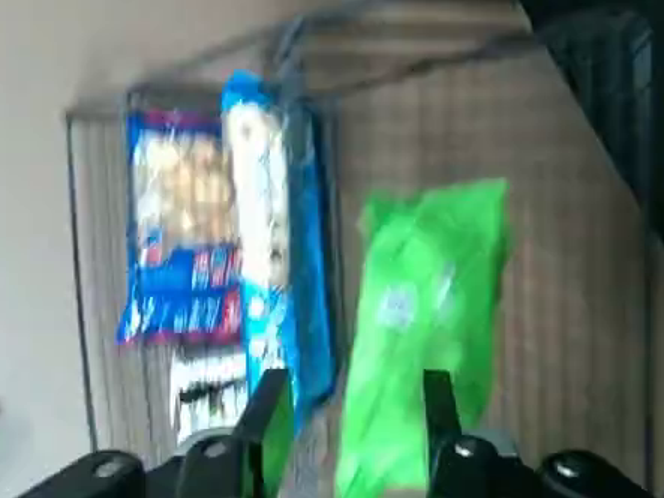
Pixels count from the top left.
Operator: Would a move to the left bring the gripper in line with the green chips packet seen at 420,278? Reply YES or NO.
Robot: NO
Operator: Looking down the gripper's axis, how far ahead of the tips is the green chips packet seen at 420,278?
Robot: Approx. 5.5 cm.
